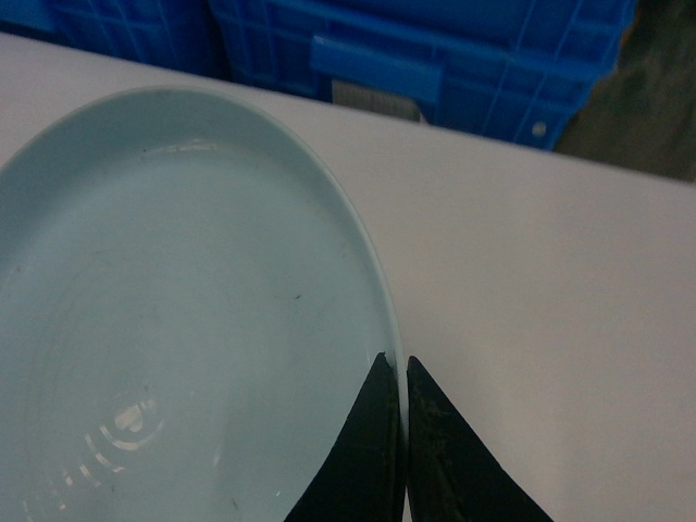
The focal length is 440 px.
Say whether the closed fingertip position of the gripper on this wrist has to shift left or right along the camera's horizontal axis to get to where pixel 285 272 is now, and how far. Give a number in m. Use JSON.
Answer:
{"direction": "left", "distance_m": 0.027}

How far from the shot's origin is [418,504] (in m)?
0.08

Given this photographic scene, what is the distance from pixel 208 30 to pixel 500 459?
0.40 metres

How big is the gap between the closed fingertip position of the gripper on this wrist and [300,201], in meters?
0.05

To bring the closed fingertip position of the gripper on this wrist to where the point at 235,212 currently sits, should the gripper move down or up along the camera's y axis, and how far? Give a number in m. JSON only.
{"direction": "up", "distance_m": 0.040}

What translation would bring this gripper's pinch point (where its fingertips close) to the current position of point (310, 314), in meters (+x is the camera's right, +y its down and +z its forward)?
(-0.020, -0.011, 0.014)

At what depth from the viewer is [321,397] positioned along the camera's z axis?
0.11 metres

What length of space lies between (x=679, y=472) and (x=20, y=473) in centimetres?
27.4

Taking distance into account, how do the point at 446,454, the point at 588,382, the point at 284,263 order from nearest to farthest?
the point at 446,454 → the point at 284,263 → the point at 588,382

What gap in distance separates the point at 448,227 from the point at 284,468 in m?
0.21

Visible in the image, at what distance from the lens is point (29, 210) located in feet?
0.48

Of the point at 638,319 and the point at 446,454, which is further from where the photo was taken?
the point at 638,319

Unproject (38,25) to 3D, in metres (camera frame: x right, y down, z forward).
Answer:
(-0.263, -0.207, 0.367)

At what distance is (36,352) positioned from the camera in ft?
0.47

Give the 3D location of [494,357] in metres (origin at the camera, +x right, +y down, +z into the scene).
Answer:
(0.077, 0.047, 0.237)

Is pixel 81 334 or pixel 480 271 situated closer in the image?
pixel 81 334

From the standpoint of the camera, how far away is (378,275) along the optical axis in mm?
97

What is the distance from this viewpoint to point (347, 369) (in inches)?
4.07

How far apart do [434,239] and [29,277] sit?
0.685ft

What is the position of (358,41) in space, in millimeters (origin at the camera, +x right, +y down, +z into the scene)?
(4, -178, 336)

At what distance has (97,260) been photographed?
0.15 m

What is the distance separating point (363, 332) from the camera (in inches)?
3.94

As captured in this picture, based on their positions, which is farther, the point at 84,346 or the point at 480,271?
the point at 480,271

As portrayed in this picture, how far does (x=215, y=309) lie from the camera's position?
128mm

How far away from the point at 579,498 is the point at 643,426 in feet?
0.18

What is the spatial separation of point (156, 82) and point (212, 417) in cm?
32.2

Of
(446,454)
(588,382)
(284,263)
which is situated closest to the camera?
(446,454)
